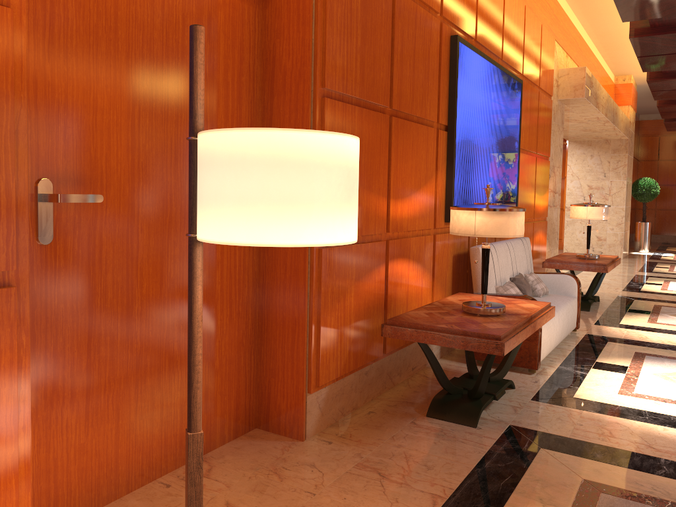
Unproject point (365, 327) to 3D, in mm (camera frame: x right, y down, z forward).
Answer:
(168, 594, 3584)

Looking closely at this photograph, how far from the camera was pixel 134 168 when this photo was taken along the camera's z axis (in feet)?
8.23

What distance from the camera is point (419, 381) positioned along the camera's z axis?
4.20 m

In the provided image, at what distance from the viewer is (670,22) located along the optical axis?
6.68 meters

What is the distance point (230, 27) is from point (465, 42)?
7.72 ft

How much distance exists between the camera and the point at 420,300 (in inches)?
169

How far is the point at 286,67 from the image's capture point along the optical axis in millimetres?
3105

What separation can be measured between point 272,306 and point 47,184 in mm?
1403

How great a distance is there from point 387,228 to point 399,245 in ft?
0.65

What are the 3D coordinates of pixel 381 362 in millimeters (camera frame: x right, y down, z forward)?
(288, 880, 3900)

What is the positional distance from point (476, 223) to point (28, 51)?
244 cm

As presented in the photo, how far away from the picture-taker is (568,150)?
45.9 feet

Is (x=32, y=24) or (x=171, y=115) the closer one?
(x=32, y=24)

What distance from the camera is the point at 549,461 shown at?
2.98 m

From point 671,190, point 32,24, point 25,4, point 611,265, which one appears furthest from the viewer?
point 671,190

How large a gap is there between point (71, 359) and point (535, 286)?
4.37 metres

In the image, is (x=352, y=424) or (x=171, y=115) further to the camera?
(x=352, y=424)

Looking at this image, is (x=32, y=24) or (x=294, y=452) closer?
(x=32, y=24)

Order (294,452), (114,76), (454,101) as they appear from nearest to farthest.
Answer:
(114,76) < (294,452) < (454,101)

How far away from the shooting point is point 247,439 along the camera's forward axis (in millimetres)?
3157

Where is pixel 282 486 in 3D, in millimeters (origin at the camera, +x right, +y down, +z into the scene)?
(-250, 1166, 2657)

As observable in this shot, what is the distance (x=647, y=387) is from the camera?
4.18m

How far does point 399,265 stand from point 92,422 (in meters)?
2.18
